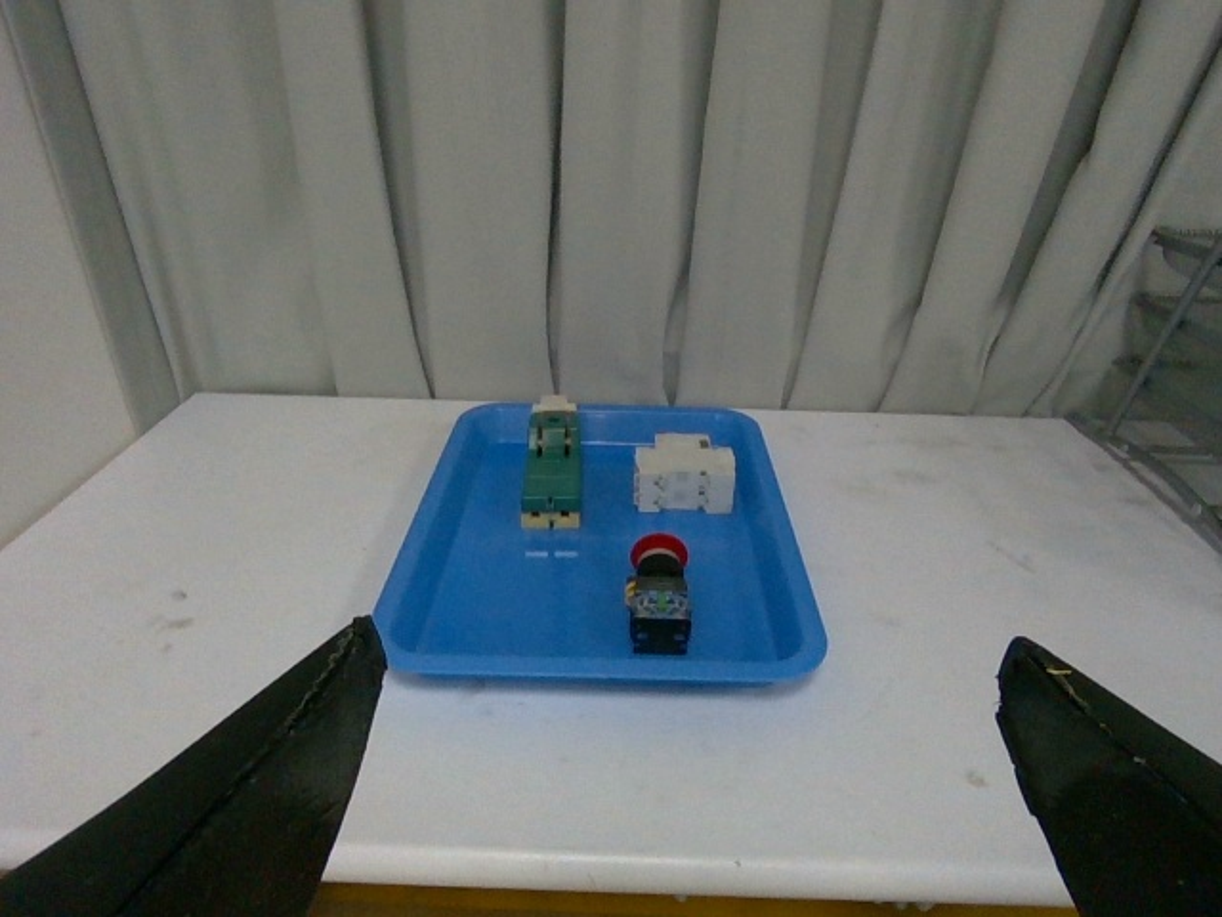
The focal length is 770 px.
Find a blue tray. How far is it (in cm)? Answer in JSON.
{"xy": [489, 597], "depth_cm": 50.8}
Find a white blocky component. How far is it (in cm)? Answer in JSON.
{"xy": [684, 472], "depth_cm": 58.0}
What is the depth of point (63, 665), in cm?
45.3
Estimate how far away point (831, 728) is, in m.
0.421
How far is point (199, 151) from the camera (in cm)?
62.4
